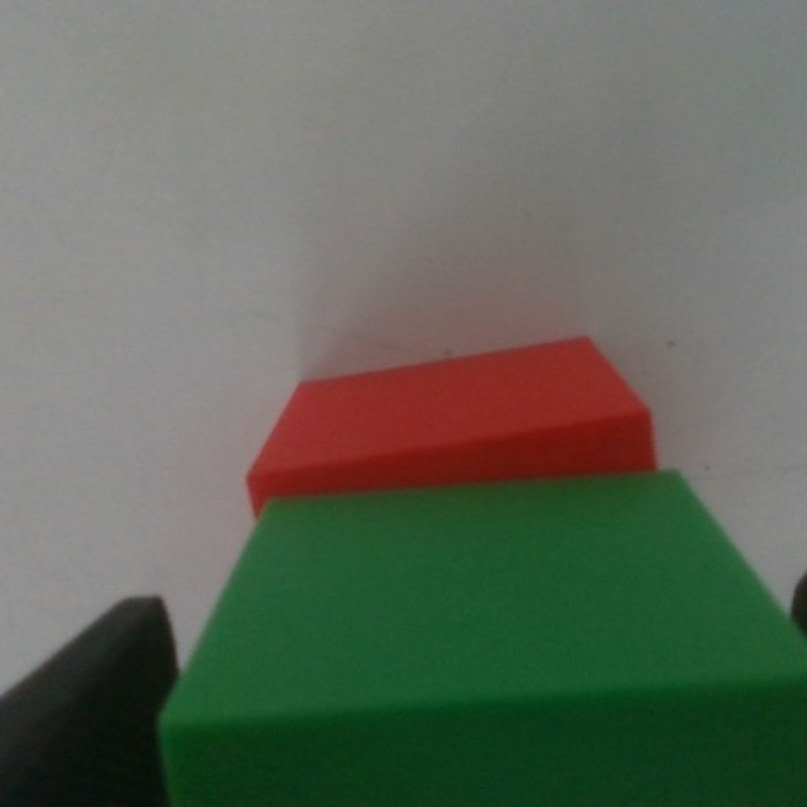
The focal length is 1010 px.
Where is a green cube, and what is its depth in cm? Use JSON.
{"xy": [514, 642], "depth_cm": 9.2}
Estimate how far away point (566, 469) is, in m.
0.134
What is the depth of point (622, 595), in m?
0.102
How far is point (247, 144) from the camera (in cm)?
15.8
